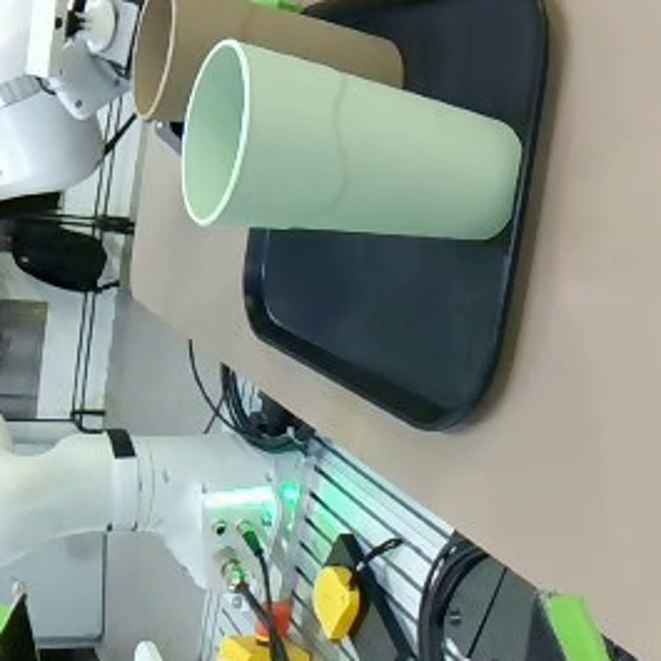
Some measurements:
Tell me if the mint cup located at (300,145) would slide into a 6 inches opening without touching the sides. Answer yes or no.
yes

Give me a length estimate for the mint cup located at (300,145). Measure in inches.
6.8 inches

How far away from the viewer does the tray sit in inches?
21.9 inches

how far away is the mint cup located at (300,145) from the camera in this shot
Measure in inches.
15.2 inches

